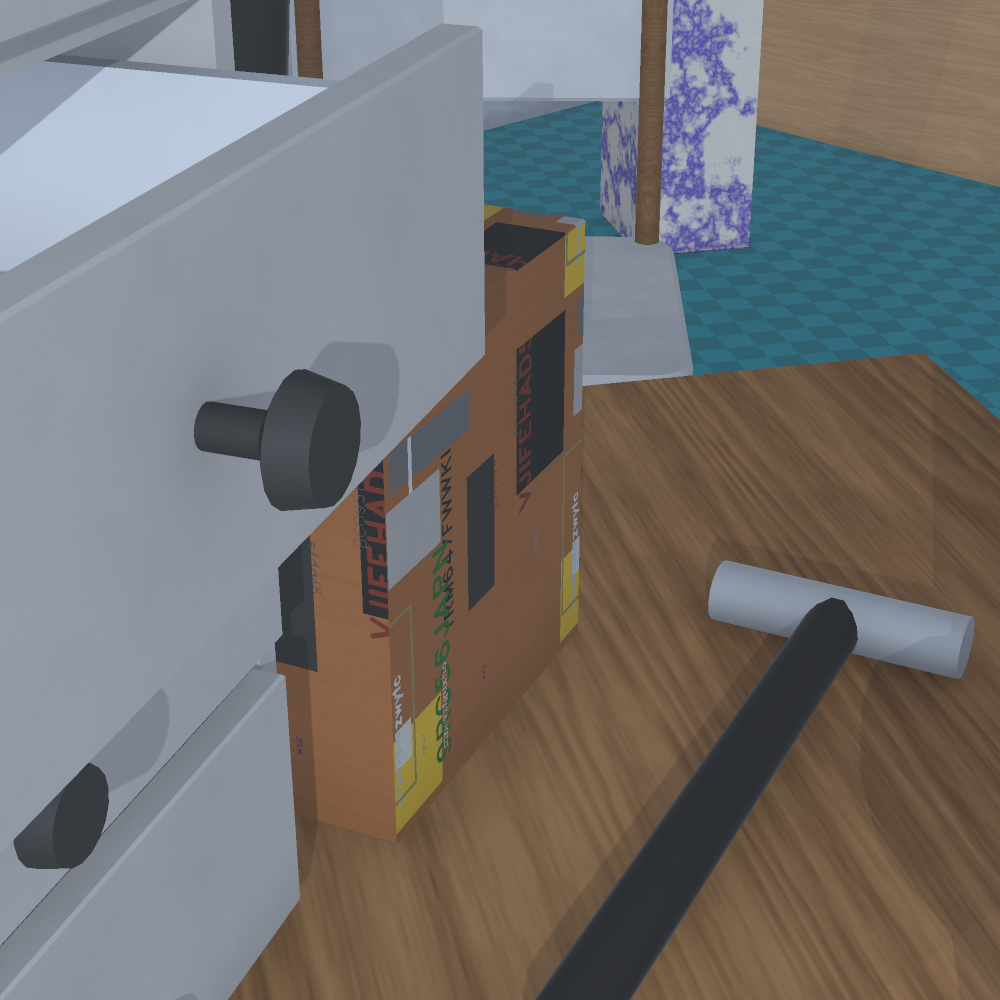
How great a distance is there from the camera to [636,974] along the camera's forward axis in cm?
59.1

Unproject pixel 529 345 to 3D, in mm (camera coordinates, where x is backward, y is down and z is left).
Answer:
(-699, -59, -11)

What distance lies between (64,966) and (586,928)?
0.616 feet

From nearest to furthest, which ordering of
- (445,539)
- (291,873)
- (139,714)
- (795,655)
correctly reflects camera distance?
(139,714) < (291,873) < (445,539) < (795,655)

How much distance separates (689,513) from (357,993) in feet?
1.212

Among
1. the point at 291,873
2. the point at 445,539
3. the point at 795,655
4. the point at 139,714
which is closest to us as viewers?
the point at 139,714

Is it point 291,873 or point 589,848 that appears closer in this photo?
point 291,873

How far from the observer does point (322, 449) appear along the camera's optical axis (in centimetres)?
34.9

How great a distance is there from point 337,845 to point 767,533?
0.307 m

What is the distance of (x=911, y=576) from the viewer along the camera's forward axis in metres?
0.855

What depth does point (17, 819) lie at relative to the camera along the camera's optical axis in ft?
1.050

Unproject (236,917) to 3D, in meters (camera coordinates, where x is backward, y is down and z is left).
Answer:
(-0.584, 0.132, 0.083)

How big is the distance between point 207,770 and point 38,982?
0.301ft

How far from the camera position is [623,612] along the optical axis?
0.826 m

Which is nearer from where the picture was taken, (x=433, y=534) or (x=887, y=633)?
(x=433, y=534)

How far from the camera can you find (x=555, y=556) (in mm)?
768

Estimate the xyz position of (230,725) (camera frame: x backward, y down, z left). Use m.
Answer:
(-0.564, 0.069, 0.082)

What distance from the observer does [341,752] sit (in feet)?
2.197

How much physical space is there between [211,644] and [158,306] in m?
0.214

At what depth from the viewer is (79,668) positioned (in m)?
0.332

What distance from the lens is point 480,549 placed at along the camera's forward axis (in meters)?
0.694

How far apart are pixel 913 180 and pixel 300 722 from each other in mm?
3405
